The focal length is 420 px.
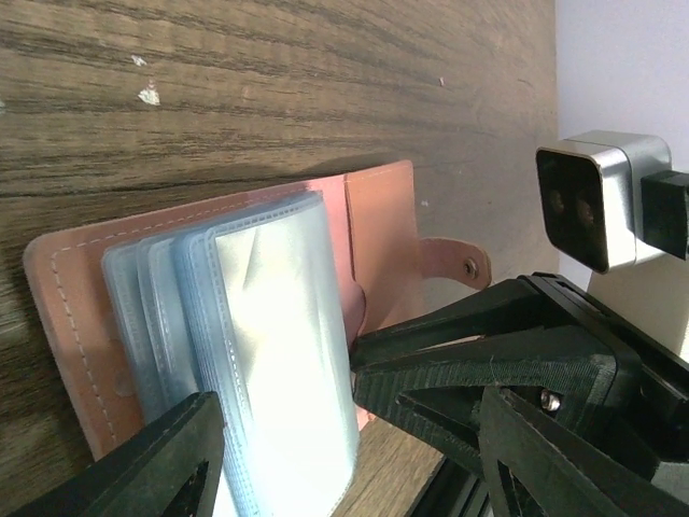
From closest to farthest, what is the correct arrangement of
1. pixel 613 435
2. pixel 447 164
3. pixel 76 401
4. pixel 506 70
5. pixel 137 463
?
pixel 137 463 → pixel 76 401 → pixel 613 435 → pixel 447 164 → pixel 506 70

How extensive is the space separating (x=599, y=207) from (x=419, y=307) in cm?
10.2

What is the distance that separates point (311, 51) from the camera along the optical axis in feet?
0.493

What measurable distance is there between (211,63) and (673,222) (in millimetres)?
140

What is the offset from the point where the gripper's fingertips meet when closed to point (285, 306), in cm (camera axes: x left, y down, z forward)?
(1.7, -2.3, 1.5)

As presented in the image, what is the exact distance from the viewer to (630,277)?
15.3cm

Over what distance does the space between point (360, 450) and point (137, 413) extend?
0.366 ft

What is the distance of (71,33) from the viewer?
0.086m

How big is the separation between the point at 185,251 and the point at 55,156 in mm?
32

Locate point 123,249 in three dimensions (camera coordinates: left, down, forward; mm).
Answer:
(46, -3, 85)

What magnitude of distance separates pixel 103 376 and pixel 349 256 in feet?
0.303

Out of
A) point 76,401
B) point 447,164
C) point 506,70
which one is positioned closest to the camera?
point 76,401

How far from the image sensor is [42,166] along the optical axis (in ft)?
0.271

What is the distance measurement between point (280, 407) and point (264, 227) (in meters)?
0.047

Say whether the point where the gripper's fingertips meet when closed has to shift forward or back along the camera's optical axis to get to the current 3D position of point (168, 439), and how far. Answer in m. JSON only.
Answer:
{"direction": "back", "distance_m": 0.022}

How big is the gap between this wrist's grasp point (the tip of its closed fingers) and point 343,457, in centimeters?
4.9

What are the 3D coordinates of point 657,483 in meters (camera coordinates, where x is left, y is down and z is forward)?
(-0.089, 0.064, 0.121)

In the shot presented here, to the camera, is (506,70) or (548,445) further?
(506,70)

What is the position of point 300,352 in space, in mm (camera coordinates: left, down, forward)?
(13, 25, 116)

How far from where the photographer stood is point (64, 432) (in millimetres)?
87

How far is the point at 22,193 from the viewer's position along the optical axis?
0.080m

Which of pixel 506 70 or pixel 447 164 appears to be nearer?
pixel 447 164

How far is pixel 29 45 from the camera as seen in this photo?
0.264 feet

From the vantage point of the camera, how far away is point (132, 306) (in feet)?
0.280

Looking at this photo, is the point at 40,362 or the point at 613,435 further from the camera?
the point at 613,435

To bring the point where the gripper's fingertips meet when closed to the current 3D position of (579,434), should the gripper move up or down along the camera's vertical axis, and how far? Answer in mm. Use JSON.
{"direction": "down", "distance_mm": 22}

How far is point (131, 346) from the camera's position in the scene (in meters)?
0.087
